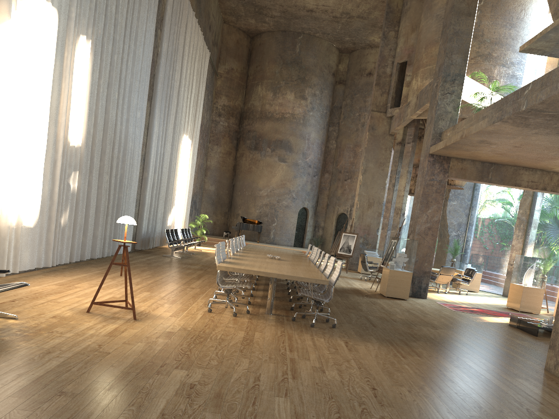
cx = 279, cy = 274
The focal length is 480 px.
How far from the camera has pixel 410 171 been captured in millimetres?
18829

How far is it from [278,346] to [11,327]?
2.91m

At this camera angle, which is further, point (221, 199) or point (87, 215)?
point (221, 199)

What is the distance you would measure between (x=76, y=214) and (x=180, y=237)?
11.2 m

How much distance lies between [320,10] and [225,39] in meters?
5.74

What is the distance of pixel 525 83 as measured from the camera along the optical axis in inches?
611

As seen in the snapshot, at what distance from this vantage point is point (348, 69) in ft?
89.3

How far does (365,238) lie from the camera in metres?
19.9

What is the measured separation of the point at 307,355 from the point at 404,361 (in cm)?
126

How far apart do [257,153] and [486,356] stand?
21.2m

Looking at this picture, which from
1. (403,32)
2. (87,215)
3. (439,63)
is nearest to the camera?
(87,215)

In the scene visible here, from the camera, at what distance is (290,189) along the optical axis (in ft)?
85.7

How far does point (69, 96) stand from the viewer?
28.6ft

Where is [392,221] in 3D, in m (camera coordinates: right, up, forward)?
(4.51, 2.10, 19.11)

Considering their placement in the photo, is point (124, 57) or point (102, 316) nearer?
point (102, 316)

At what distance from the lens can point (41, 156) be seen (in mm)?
8070

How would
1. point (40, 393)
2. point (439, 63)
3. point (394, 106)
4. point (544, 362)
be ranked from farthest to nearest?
point (394, 106) → point (439, 63) → point (544, 362) → point (40, 393)

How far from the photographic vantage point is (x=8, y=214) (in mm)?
7235

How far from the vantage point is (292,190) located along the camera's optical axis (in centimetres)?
2618

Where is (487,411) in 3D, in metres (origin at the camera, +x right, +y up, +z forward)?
(1.94, -1.28, 4.48)

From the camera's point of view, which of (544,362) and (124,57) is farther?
(124,57)

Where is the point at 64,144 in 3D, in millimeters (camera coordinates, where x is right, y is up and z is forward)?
(-3955, 2379, 8809)

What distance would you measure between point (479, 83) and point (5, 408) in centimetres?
1479
